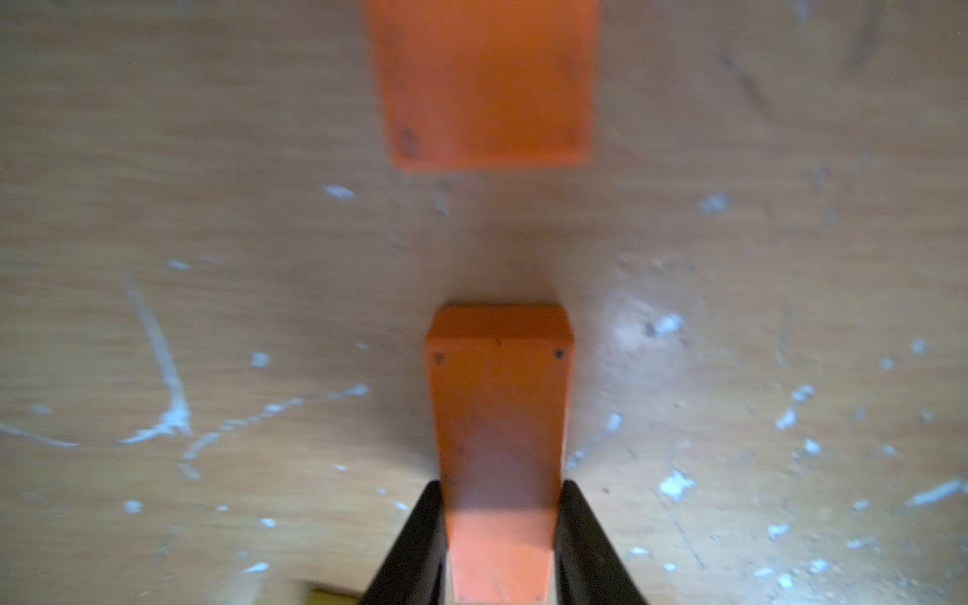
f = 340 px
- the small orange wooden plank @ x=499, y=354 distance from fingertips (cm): 5.1
